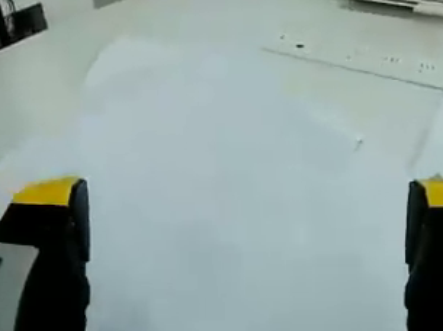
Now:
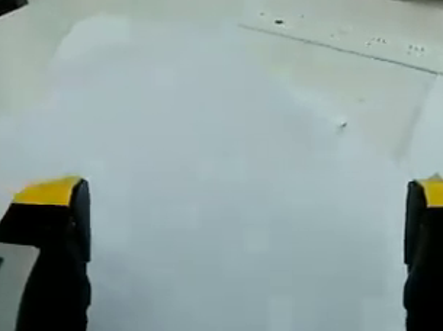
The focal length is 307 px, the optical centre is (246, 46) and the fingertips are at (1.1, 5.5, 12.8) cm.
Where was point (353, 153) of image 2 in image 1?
[363, 167]
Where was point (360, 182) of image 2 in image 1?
[373, 192]
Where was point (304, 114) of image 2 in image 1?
[316, 132]
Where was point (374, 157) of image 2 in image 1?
[383, 171]
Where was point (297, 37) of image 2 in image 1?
[314, 59]
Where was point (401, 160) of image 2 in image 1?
[409, 172]
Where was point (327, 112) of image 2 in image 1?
[339, 130]
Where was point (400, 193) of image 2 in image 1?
[402, 196]
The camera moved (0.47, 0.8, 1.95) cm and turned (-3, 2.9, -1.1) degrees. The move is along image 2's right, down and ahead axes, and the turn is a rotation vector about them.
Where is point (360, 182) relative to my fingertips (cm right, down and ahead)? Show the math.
Match in image 1: (373, 192)
Lens distortion: too large to triangulate
Estimated depth ≈ 14.6 cm
Right of the camera ≈ 6.2 cm
Down from the camera ≈ 7.4 cm
Offset = (right, down, depth) - fingertips = (6.2, 7.4, 14.6) - (1.1, 5.5, 12.8) = (5.1, 1.9, 1.8) cm
Is that point where the fingertips would close? no
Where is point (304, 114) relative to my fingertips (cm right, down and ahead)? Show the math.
Match in image 1: (316, 132)
Lens distortion: small
Corrected for the turn = (316, 132) rotated by (3, -2.9, 1.1) degrees = (298, 115)
Parallax in x = 298 - 304 = -6 px, too small to triangulate
Estimated depth ≈ 20.3 cm
Right of the camera = (x - centre x) × depth / focal length = (304 - 246) × 20.3 / 307 = 3.8 cm
Down from the camera = (y - centre y) × depth / focal length = (114 - 46) × 20.3 / 307 = 4.5 cm
Offset = (right, down, depth) - fingertips = (3.8, 4.5, 20.3) - (1.1, 5.5, 12.8) = (2.7, -1.0, 7.5) cm
Is that point where the fingertips would close? no
